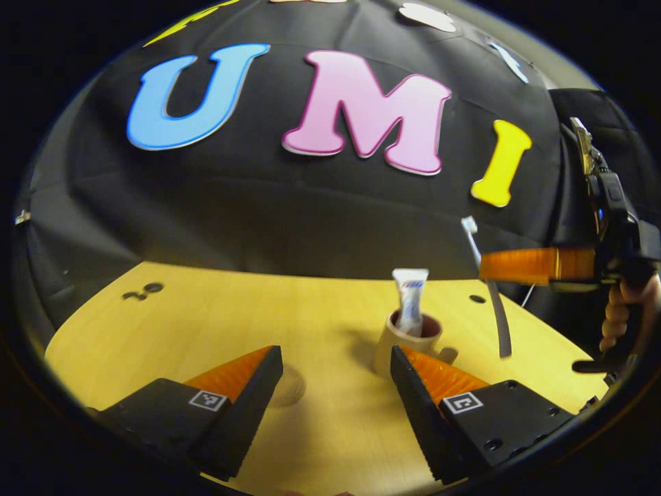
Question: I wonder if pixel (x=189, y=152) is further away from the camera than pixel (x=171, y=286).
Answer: no

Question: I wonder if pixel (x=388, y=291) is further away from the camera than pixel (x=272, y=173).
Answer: yes

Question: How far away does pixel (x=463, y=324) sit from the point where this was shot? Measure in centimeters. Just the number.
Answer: 39.8

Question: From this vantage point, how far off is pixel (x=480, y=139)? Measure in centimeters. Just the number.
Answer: 41.8

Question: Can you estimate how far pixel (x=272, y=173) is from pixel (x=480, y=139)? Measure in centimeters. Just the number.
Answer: 53.8

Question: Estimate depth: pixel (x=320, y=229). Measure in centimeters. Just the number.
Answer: 48.5

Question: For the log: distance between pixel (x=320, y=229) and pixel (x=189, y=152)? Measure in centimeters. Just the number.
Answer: 34.8

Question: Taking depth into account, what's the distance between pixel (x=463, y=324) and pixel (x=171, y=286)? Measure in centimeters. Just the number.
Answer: 66.3

